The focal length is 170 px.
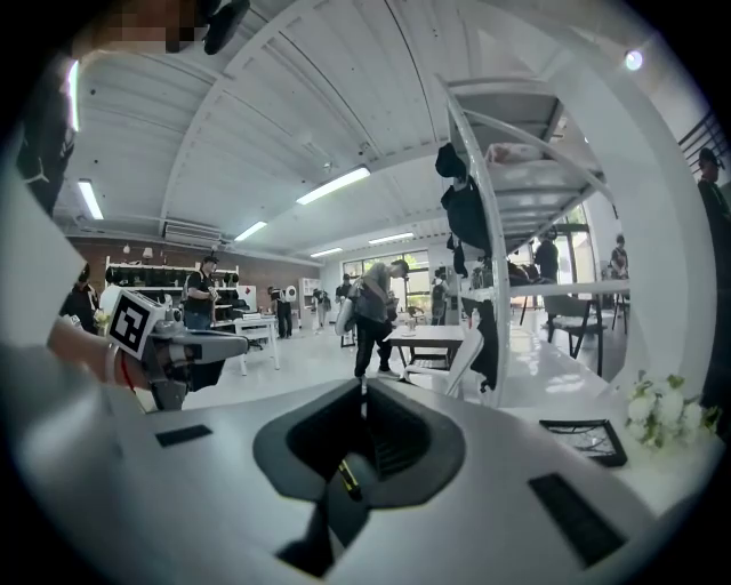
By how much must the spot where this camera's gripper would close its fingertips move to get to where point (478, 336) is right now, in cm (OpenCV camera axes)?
(36.6, 8.6, 39.0)

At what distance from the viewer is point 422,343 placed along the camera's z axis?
4.565ft

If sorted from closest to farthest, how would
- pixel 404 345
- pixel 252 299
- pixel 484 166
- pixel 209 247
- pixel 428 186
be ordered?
pixel 484 166 → pixel 404 345 → pixel 428 186 → pixel 209 247 → pixel 252 299

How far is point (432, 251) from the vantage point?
480.2 cm

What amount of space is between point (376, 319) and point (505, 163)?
5.646ft

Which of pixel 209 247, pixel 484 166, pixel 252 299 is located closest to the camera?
pixel 484 166

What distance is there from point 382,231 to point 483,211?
4176 mm

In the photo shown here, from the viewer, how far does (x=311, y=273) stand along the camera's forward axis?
5.511 metres

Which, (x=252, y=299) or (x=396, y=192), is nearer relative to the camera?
(x=396, y=192)

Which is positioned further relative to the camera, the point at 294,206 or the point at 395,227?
the point at 395,227

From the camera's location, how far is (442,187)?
9.080 feet

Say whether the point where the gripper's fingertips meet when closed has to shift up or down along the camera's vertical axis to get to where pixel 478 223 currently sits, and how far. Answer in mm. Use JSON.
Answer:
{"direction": "up", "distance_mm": 266}

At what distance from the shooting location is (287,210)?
2936 mm

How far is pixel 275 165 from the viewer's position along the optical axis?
6.374 feet

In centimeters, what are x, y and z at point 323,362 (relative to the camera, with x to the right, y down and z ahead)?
(-75.0, 118.0, 278.4)

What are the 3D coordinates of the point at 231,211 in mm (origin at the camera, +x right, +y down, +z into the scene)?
(-2849, -1714, 2844)

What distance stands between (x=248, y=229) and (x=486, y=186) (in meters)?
3.961

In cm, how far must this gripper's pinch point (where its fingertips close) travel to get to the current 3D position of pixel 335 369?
268.0

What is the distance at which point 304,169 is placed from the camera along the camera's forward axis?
7.064 feet

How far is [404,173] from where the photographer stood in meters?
2.401

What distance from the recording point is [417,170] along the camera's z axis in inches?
91.91

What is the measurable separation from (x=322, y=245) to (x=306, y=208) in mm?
1523

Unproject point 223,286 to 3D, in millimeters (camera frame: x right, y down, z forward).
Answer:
(-3512, -187, 3472)

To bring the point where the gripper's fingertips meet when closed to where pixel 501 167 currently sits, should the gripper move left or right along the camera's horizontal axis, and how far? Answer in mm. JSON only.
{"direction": "right", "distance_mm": 473}

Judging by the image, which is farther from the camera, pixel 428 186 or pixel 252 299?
pixel 252 299

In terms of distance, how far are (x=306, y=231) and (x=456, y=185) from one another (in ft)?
13.344

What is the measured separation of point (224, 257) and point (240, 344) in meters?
5.324
